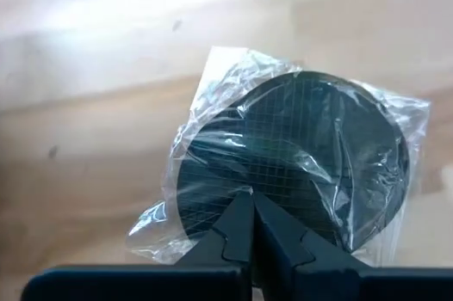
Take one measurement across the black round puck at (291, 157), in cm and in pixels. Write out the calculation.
Actual span: about 8.4 cm
Edge pixels: (187, 149), (408, 167)
Apparent span = sqrt((408 - 187)^2 + (167 - 149)^2) = 222 px
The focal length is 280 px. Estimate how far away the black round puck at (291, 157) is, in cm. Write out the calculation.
Depth = focal length * actual span / apparent span = 280 * 8.4 / 222 = 10.6 cm
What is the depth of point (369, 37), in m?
0.12
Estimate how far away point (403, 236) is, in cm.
10.4
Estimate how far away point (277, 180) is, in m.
0.11
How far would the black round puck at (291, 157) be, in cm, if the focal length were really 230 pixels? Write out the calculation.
Depth = focal length * actual span / apparent span = 230 * 8.4 / 222 = 8.7 cm
